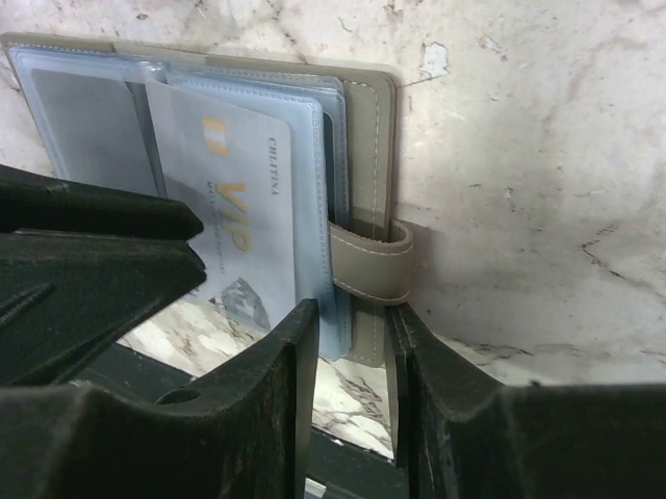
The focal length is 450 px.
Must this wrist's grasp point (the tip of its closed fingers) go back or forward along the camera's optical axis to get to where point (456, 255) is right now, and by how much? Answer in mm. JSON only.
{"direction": "back", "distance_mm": 21}

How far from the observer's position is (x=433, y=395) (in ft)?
0.226

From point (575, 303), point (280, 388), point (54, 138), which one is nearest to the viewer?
point (280, 388)

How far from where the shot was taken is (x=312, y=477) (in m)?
0.245

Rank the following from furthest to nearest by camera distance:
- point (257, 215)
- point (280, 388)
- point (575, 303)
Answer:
point (257, 215)
point (575, 303)
point (280, 388)

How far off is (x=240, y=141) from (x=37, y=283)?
0.063 metres

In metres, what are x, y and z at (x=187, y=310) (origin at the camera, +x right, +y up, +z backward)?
(-0.069, -0.029, -0.222)

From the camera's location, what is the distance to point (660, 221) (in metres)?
0.096

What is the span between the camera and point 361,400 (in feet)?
0.610

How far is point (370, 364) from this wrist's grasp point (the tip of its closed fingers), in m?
0.032

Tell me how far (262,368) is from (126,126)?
111mm

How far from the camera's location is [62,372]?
13.1 centimetres

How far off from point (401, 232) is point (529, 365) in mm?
58

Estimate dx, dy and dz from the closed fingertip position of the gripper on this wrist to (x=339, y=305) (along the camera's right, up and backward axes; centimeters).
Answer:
(-0.4, 0.1, 0.1)

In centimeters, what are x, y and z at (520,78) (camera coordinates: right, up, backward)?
(4.2, 3.8, -9.7)

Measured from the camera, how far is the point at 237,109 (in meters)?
0.129

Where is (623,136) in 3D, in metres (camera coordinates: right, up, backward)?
(0.063, 0.025, -0.092)

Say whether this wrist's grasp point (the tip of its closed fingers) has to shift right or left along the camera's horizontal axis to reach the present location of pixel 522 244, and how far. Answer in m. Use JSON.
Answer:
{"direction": "right", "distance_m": 0.044}

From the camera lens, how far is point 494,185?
112 millimetres

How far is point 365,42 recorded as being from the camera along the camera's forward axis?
4.43 inches

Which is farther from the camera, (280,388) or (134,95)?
(134,95)

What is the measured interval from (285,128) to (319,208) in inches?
0.94

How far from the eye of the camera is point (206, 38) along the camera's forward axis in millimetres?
138

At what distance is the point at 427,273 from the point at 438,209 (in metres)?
0.023

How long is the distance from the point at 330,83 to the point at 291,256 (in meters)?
0.055

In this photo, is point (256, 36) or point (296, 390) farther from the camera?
point (256, 36)

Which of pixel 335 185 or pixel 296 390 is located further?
pixel 335 185
